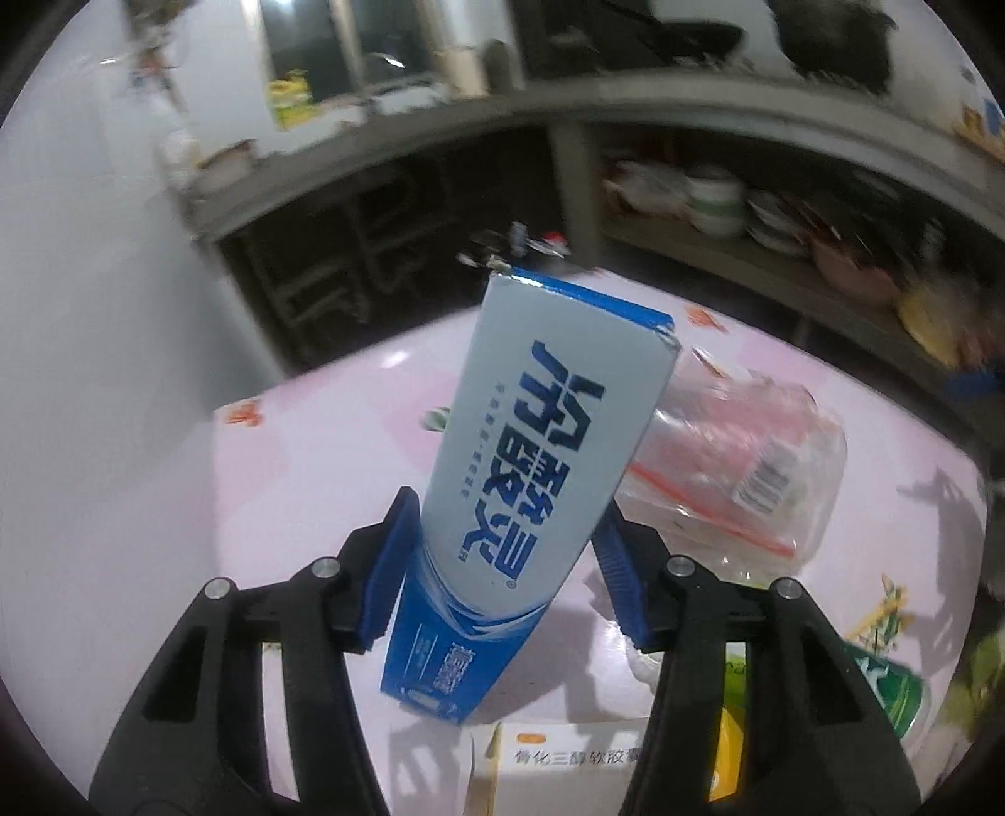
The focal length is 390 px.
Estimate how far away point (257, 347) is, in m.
0.906
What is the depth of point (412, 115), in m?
0.781
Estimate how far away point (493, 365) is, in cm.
8.8
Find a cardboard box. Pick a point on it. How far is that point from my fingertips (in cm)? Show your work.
Where the fingertips would meet: pixel (504, 498), depth ≈ 13.1 cm
Cardboard box: pixel (566, 370), depth ≈ 8.2 cm
Forward = object depth - fingertip depth = 8.2 - 13.1 = -4.9 cm
Right of the fingertips ≈ 1.4 cm
Down from the fingertips ≈ -4.1 cm
Straight-line distance = √(forward² + right² + down²) = √((-4.9)² + 1.4² + (-4.1)²) = 6.5 cm
